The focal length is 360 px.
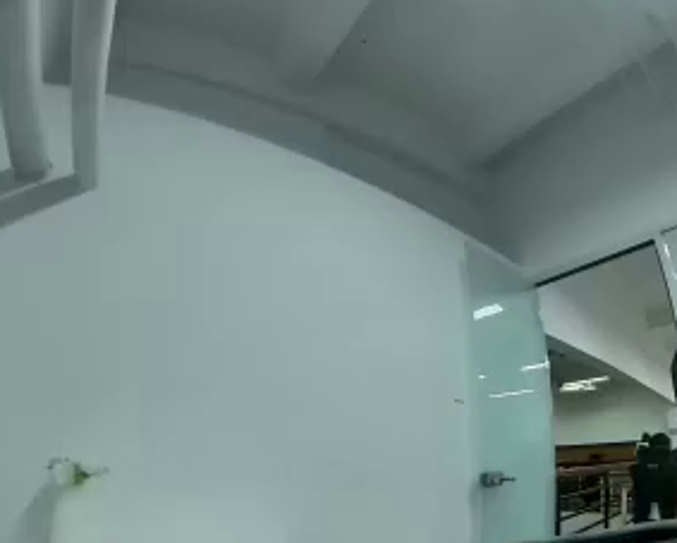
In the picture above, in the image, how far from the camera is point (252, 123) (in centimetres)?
187.1

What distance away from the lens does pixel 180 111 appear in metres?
1.61

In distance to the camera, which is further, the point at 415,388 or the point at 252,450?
the point at 415,388

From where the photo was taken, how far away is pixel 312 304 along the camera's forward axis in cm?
151.2

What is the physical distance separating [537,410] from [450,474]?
0.97 metres

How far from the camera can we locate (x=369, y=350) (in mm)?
1585

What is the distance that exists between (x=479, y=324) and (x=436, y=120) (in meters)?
1.69

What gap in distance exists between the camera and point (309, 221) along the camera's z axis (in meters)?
1.70

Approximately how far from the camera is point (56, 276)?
1.00 m

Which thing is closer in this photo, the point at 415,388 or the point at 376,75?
the point at 415,388

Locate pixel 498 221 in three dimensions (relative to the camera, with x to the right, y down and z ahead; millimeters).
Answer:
(1369, -469, 3116)

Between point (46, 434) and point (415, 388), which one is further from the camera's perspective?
point (415, 388)

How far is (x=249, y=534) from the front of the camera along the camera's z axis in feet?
3.15

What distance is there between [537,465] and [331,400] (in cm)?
160.2

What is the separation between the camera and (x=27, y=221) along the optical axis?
1016 mm

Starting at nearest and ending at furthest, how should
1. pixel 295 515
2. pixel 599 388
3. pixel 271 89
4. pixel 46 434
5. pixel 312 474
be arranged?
pixel 46 434 → pixel 295 515 → pixel 312 474 → pixel 271 89 → pixel 599 388

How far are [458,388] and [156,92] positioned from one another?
213.4 centimetres

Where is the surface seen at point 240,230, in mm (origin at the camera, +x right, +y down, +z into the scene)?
(-394, -175, 1470)

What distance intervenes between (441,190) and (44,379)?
8.496ft

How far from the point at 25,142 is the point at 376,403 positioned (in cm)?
165.5

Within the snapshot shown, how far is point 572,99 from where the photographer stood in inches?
101.96

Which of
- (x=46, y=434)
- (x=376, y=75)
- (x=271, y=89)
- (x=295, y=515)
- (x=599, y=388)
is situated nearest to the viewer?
(x=46, y=434)

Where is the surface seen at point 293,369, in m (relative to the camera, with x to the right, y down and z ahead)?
(-0.172, 0.370, 1.333)
